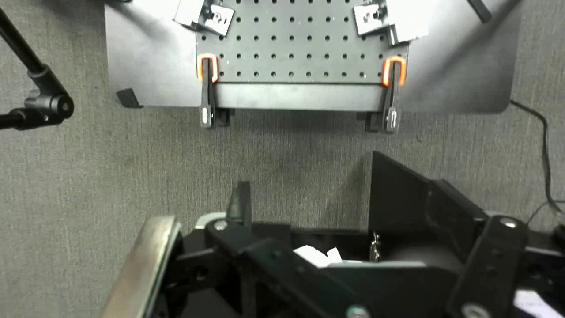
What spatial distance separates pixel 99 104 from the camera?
4.142ft

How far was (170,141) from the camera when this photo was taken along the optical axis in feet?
4.201

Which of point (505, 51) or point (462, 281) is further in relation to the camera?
point (505, 51)

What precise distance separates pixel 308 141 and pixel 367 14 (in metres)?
0.821

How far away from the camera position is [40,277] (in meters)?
1.396

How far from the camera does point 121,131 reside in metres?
1.278

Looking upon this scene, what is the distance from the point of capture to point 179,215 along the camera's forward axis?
4.360 feet

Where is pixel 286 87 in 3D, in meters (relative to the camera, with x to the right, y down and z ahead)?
(0.007, -0.107, 0.481)

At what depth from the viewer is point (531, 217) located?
4.142 feet

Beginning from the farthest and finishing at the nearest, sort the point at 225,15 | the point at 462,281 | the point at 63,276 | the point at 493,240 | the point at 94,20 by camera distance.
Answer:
1. the point at 63,276
2. the point at 94,20
3. the point at 225,15
4. the point at 493,240
5. the point at 462,281

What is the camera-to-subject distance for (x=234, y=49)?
0.472 meters

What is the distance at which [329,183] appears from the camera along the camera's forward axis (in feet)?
4.186

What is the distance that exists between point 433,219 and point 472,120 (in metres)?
1.251

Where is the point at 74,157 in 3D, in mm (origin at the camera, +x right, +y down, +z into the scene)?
(-831, -7, 1299)

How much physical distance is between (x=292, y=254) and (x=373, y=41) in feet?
1.435

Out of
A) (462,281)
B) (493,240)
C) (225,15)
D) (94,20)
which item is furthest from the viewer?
(94,20)

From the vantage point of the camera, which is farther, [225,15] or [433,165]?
[433,165]

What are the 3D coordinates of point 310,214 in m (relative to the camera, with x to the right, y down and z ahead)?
(0.115, 0.223, 1.298)

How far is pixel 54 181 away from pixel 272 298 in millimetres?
1526

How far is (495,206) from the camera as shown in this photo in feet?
4.137

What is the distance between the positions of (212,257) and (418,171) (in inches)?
49.84

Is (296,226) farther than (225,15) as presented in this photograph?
Yes

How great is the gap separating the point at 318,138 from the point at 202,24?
84.5 centimetres
